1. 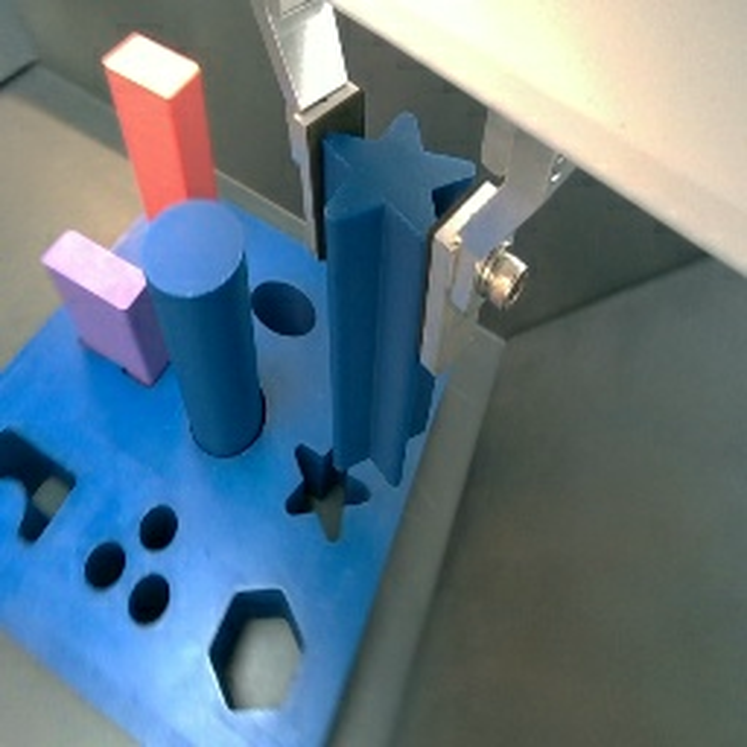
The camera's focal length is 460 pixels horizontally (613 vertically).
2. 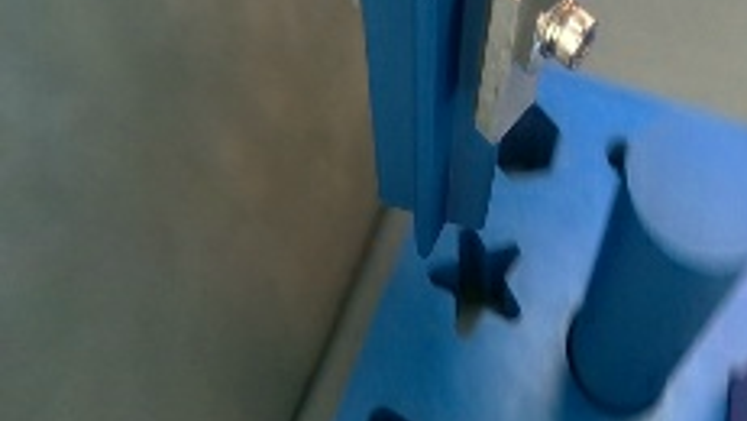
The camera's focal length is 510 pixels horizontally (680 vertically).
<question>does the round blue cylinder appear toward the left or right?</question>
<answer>Right.</answer>
